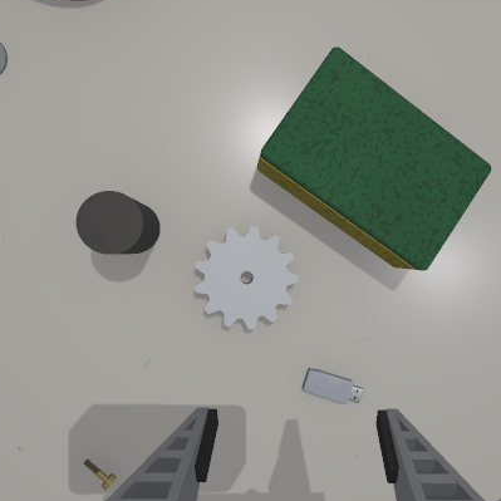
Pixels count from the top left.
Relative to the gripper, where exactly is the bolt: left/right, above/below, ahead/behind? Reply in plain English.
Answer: 3.8 inches to the left, 3.9 inches down and 2.3 inches forward from the fingertips.
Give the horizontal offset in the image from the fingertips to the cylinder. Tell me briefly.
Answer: Roughly 2.9 inches to the left for the cylinder.
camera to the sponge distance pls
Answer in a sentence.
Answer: The depth is 7.8 inches.
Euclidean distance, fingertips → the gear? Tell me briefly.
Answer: Roughly 4.2 inches.
